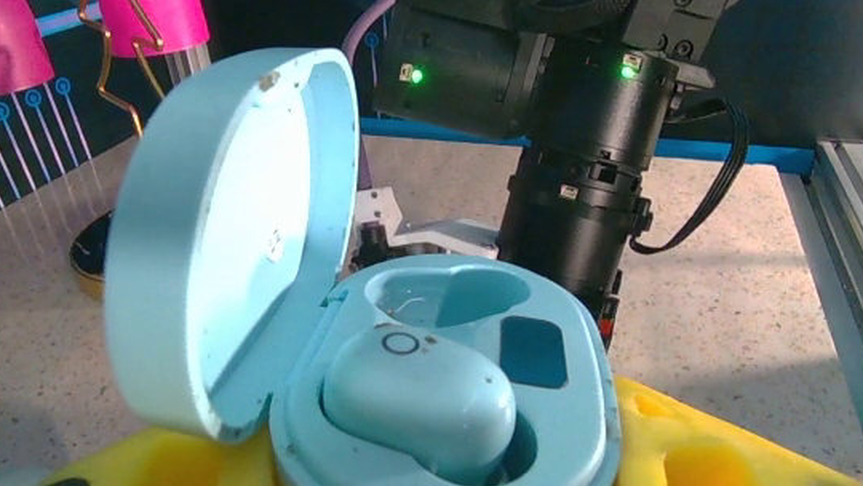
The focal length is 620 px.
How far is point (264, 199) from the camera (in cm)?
9.6
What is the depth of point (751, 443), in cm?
7.3
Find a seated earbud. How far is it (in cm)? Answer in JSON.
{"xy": [408, 390], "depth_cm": 6.7}
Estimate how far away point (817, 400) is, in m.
0.33
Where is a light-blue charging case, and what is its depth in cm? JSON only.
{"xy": [230, 318], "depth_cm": 8.4}
